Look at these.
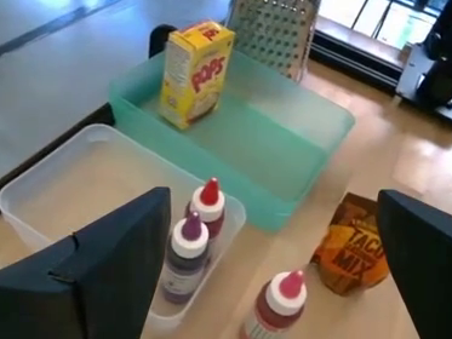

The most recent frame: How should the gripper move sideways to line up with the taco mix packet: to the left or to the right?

right

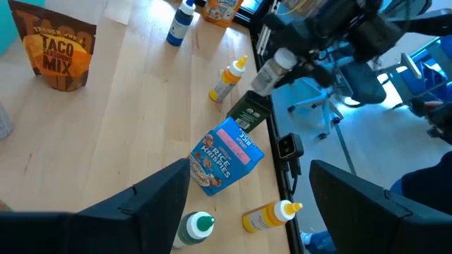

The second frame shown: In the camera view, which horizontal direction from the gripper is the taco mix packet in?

left

